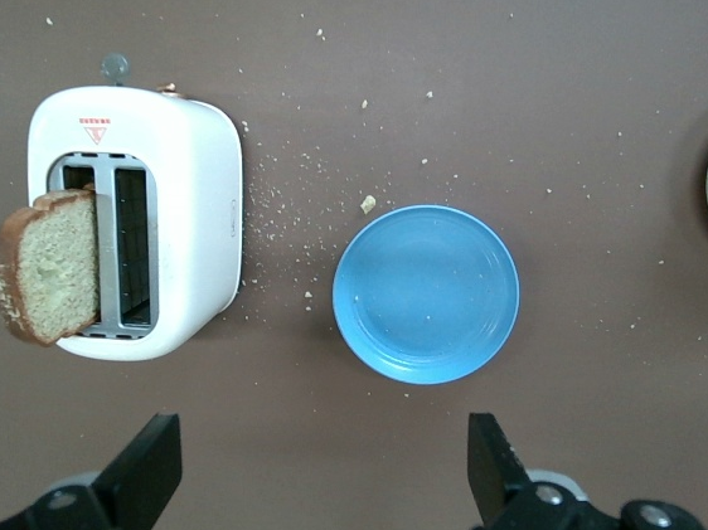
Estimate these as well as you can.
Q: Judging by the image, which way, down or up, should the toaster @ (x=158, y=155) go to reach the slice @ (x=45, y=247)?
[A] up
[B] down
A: B
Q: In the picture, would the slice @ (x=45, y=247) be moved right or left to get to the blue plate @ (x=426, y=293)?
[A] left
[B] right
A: B
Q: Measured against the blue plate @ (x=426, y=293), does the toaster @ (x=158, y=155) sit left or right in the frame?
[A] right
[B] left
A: B
